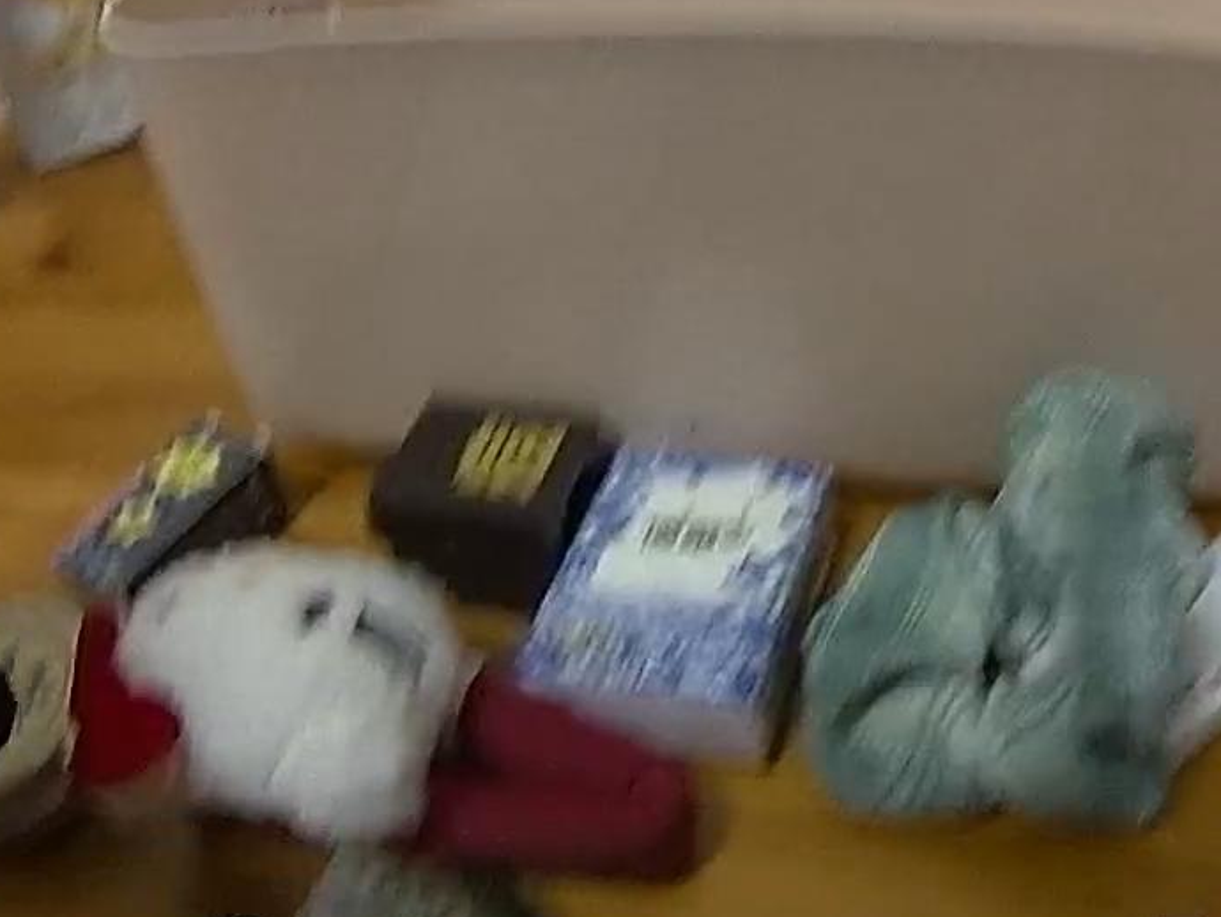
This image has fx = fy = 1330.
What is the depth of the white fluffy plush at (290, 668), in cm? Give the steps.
True size ≈ 4.7 cm
Endpoints: (244, 814), (328, 551)
Size in pixels = √((328 - 244)² + (814 - 551)²) = 276 px
Distance = focal length × true size / size in pixels = 1330 × 4.7 / 276 = 22.6 cm
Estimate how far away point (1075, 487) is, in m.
0.20
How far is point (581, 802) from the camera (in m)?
0.22
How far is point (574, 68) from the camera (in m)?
0.21
